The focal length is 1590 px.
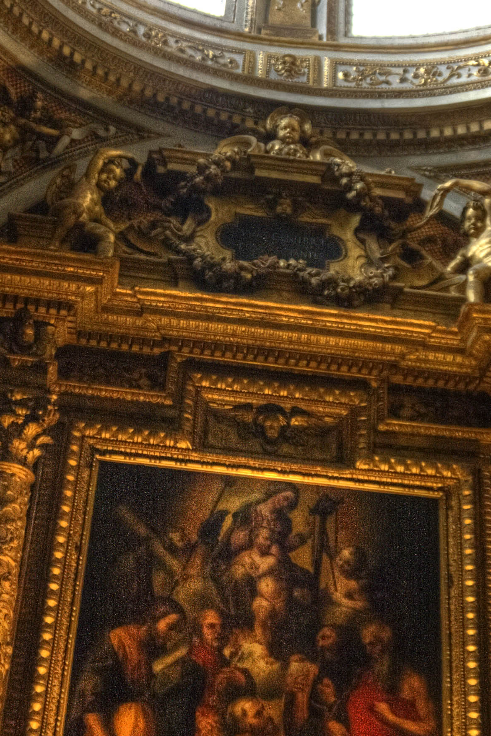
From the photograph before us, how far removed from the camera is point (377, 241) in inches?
523

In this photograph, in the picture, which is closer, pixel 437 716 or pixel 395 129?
pixel 437 716

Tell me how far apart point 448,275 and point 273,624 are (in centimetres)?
342

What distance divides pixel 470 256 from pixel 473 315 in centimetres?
99

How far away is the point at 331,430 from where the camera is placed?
12428mm

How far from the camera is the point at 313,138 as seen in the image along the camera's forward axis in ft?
44.7

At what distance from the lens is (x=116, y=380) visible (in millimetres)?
12345

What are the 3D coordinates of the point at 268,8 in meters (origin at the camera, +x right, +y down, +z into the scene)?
(0.22, -3.35, 14.60)

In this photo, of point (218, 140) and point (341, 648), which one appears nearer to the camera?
point (341, 648)

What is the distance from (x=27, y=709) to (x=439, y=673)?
293cm

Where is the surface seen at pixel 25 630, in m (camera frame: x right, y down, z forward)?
(-1.53, 1.82, 11.23)

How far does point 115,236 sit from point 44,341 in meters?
1.22

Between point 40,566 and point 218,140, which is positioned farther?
point 218,140

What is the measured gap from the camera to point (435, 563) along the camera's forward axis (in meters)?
12.0

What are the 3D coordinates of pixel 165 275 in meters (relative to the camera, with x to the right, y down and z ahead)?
(-0.64, -0.75, 12.78)

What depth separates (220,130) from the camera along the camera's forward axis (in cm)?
1375

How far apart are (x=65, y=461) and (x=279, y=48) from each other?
15.0ft

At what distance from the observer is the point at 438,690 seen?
11.5m

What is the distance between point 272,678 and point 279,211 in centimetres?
393

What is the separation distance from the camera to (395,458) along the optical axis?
1232 cm

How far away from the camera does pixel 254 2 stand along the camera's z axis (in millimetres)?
14619
